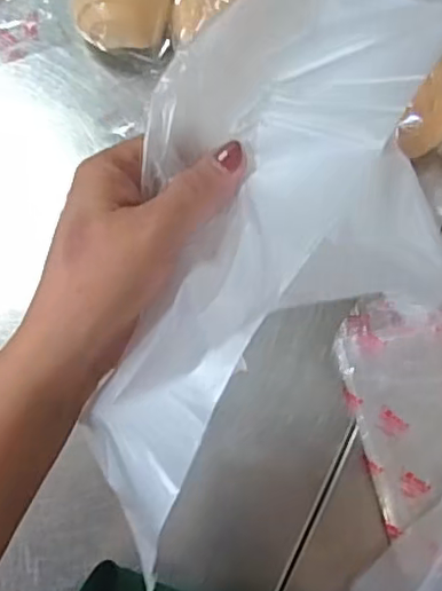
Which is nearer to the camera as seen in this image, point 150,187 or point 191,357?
point 191,357

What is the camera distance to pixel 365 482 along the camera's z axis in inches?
19.41

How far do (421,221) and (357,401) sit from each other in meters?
0.225

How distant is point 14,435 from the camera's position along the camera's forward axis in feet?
0.916

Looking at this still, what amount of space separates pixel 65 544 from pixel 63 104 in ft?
1.205

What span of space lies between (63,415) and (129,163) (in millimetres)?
116

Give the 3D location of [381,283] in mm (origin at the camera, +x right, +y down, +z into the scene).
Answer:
(74, -5, 314)

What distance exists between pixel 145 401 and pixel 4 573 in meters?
0.273

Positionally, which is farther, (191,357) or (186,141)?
(186,141)

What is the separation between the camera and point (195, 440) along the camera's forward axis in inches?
10.23

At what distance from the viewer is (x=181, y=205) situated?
0.955ft

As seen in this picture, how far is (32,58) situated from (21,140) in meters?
0.075

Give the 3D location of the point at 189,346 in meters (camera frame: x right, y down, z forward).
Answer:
(-0.013, 0.021, 0.270)

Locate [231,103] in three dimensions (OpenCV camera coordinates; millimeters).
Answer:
(5, -82, 302)

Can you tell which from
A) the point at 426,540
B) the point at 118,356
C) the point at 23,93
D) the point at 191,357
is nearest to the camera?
the point at 191,357

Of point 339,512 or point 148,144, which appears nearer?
point 148,144

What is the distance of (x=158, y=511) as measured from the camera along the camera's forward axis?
27.0cm

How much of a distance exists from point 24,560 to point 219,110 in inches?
13.69

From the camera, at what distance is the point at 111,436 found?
0.288 metres

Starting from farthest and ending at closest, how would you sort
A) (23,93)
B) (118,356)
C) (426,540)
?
(23,93), (426,540), (118,356)

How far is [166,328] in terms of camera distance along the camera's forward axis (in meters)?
0.286

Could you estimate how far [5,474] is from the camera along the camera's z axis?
0.934 feet

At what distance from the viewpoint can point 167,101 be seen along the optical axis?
29.8 centimetres
